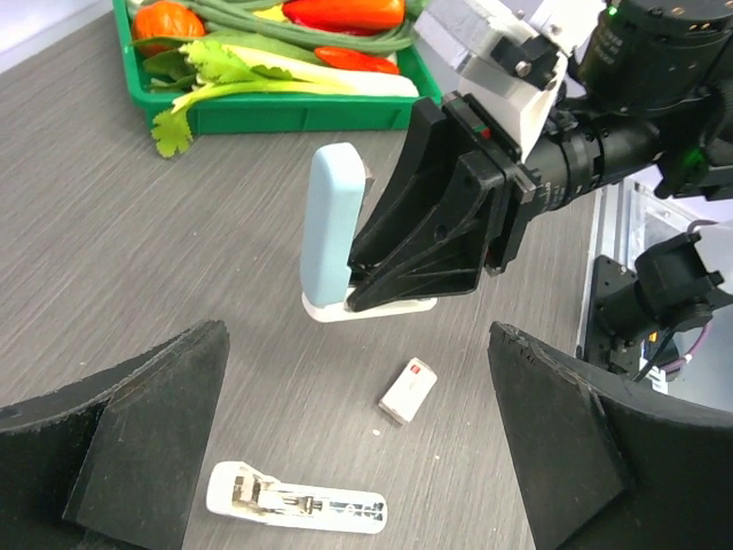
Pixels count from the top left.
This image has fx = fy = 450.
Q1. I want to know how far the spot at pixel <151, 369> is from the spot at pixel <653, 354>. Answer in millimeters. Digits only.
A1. 605

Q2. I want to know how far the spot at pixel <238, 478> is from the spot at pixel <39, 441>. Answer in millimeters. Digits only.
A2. 219

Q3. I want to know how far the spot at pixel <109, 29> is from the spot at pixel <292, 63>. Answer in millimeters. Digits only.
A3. 252

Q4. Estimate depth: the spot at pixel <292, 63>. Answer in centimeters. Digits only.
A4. 48.8

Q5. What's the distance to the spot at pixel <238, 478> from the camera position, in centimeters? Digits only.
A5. 25.9

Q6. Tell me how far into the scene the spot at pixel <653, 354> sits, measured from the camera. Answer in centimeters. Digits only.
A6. 54.8

